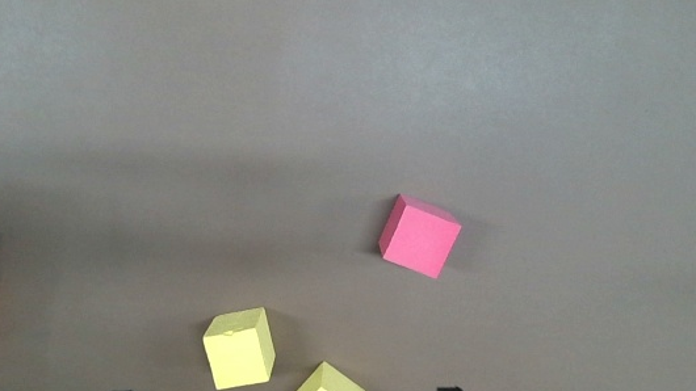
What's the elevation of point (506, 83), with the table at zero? about 0.0 centimeters
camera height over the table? about 54.6 centimeters
